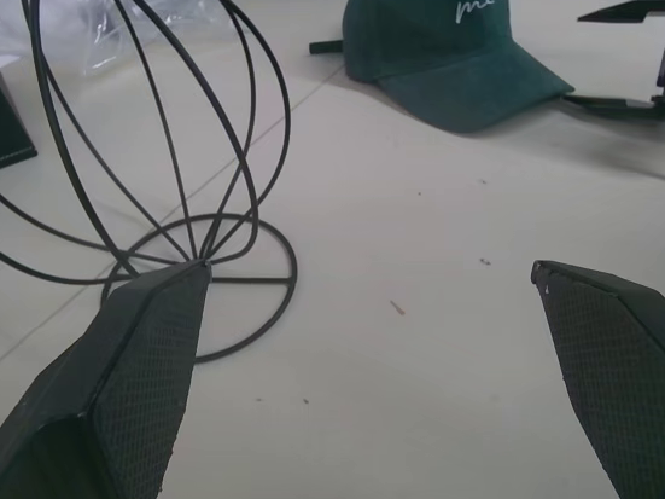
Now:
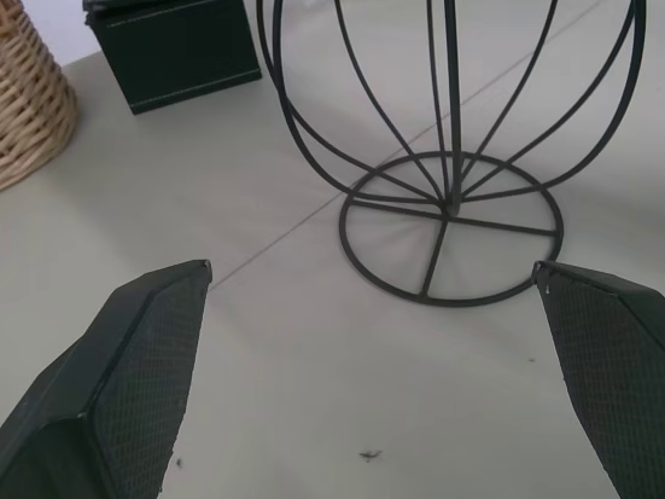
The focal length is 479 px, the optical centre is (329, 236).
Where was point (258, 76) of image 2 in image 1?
[33, 154]
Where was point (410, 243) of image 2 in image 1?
hidden
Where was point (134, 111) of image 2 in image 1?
out of view
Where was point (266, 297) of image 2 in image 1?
[22, 388]
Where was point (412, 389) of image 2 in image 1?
hidden
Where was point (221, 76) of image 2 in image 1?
out of view
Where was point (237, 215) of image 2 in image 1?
out of view
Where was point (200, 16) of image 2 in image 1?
out of view
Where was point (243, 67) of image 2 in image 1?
[16, 145]
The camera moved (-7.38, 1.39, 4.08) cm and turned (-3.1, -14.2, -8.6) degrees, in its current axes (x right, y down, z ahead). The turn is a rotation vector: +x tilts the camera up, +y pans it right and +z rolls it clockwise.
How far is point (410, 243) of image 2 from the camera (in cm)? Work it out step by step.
Match in image 1: hidden, so can't triangulate
Depth ≈ 26.1 cm
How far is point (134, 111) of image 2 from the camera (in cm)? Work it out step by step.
Match in image 1: out of view, so can't triangulate
Depth ≈ 40.0 cm
